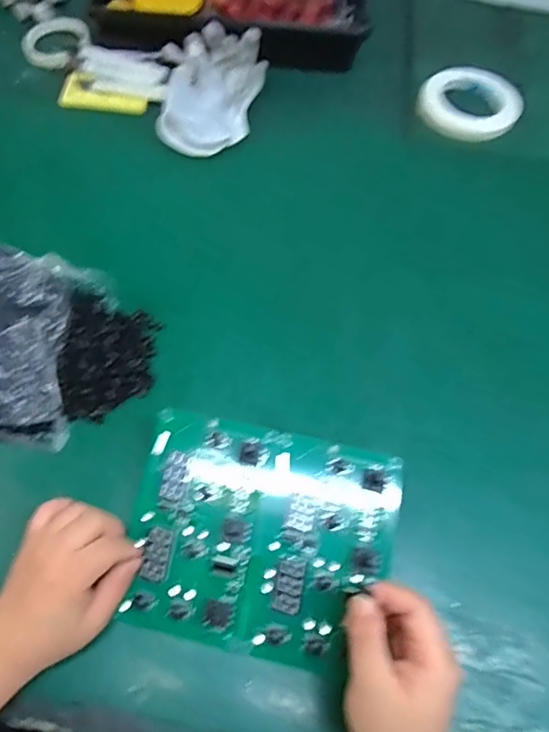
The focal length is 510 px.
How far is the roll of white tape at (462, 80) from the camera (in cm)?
64.6
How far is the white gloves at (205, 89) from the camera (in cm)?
62.9
